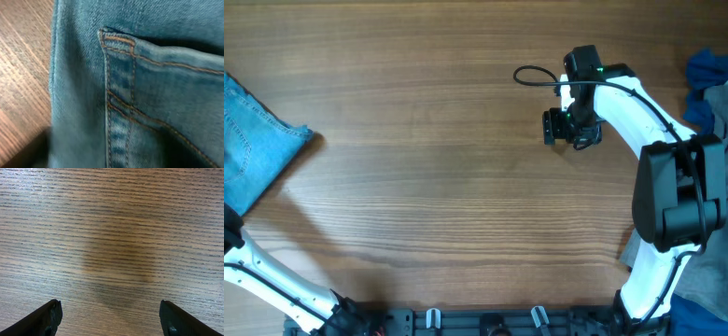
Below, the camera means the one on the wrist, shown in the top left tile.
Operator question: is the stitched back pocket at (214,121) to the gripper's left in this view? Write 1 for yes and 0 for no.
0
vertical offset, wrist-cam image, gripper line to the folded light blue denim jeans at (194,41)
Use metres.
0.031 m up.
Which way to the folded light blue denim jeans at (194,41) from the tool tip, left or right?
Right.
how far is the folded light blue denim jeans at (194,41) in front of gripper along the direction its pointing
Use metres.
About 0.038 m.
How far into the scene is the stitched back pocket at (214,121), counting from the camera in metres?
About 0.120 m.
